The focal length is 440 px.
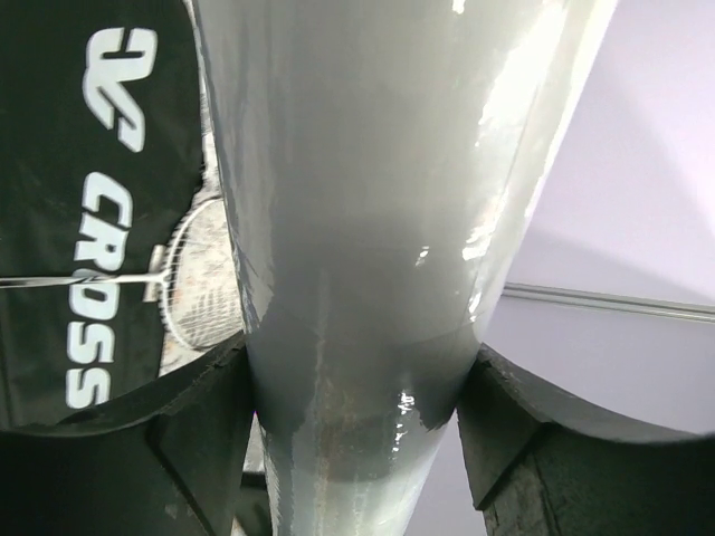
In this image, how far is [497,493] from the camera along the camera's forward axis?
9.2 cm

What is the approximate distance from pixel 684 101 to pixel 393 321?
0.676 meters

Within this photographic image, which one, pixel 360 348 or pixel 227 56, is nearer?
pixel 227 56

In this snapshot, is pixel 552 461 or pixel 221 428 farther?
pixel 221 428

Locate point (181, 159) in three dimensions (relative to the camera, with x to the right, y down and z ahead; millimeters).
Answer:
(-193, -123, 470)

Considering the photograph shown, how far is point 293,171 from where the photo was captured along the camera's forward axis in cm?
7.1

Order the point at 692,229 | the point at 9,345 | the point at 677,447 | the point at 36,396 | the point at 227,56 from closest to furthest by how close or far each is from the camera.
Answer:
the point at 677,447, the point at 227,56, the point at 9,345, the point at 36,396, the point at 692,229

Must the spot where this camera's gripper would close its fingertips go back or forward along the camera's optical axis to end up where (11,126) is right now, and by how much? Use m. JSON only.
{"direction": "forward", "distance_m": 0.154}

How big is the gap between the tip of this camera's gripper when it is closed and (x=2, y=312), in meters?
0.308

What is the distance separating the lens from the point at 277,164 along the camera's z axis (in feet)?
0.234

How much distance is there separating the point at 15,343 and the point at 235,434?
0.313m

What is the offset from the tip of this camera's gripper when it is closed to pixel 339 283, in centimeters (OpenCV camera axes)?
(-0.2, -1.7, -6.7)

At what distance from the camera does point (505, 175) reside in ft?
0.240

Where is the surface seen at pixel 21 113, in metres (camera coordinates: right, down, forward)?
(-0.242, -0.114, 0.308)

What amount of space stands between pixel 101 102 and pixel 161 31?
101 mm

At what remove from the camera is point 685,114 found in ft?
1.905

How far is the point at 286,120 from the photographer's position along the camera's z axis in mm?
66

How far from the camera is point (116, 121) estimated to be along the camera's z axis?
387mm

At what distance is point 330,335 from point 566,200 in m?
0.793

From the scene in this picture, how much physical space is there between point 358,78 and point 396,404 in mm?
75

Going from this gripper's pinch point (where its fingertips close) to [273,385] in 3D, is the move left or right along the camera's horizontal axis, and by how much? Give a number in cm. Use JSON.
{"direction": "left", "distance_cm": 2.0}

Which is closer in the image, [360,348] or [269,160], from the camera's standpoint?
[269,160]

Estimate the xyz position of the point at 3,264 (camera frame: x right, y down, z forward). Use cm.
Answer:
(-25.7, -0.6, 31.2)

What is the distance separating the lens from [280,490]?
5.85 inches

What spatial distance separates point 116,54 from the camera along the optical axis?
14.87 inches

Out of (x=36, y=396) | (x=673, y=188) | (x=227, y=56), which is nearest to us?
(x=227, y=56)

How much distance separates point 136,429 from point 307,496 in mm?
89
